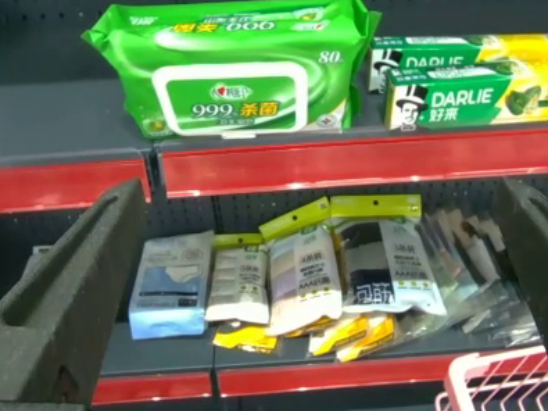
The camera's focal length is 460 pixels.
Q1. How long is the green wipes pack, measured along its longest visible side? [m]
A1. Approximately 0.180 m.

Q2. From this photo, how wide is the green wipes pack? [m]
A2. Approximately 0.104 m.

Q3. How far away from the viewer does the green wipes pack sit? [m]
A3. Approximately 0.331 m.

